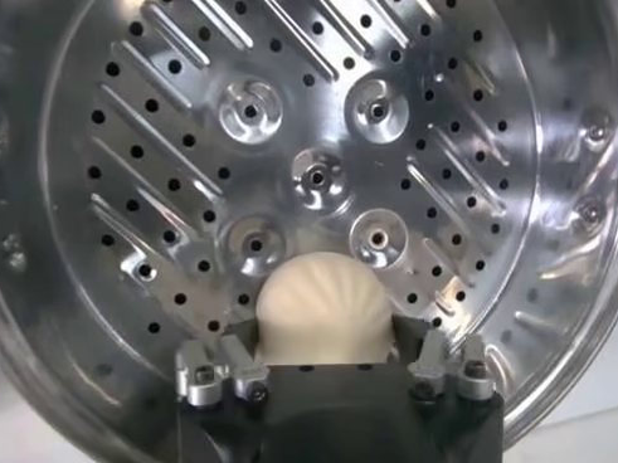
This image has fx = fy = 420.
* **further back: the surface at (373, 227) or the surface at (598, 401):** The surface at (598, 401)
* **measured depth of the surface at (305, 73):** 22.6 centimetres
* **the surface at (118, 172) depth value:** 21.8 centimetres
* **which farther the surface at (588, 269) vs the surface at (460, 78):** The surface at (460, 78)
